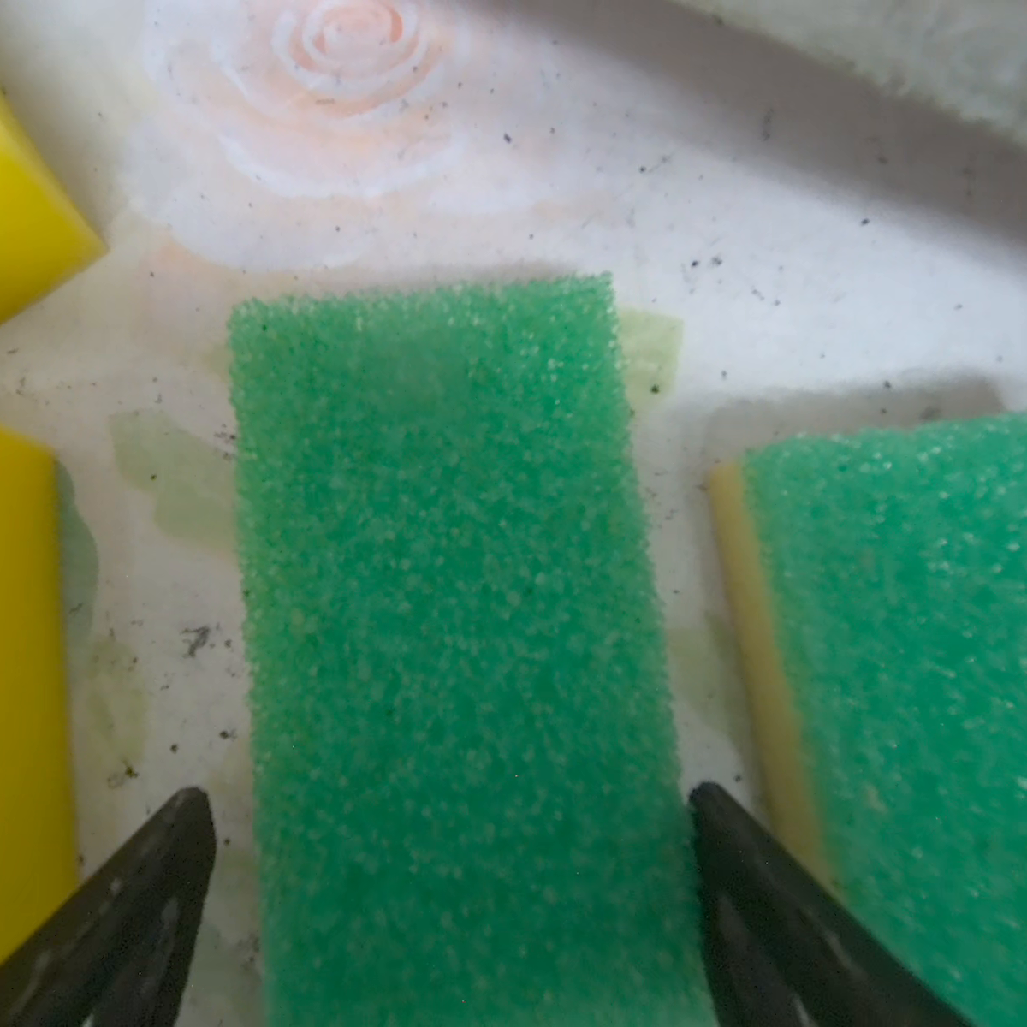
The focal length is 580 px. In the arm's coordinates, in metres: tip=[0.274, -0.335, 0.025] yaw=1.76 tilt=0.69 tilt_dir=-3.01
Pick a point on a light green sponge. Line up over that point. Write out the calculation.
Light green sponge: at (450, 578)
Where the gripper would land: (445, 828)
Gap right in the image ≈ 0.001 m
Gap up in the image ≈ 0.036 m
Image right, in the arm's axes = (cos(yaw), sin(yaw)) = (cos(1.76), sin(1.76)) = (-0.188, 0.982)
Image up, in the arm's axes = (-sin(yaw), cos(yaw)) = (-0.982, -0.188)
Move = gap right × image right + gap up × image up = 0.001 × (-0.188, 0.982) + 0.036 × (-0.982, -0.188) = (-0.036, -0.006) m
Target = tip + move = (0.274, -0.335) + (-0.036, -0.006) = (0.238, -0.341) m
Distance to move = √((-0.036)² + (-0.006)²) = 0.036 m
Already lined up (within 0.02 m)? 0.036 ≥ 0.02, so no
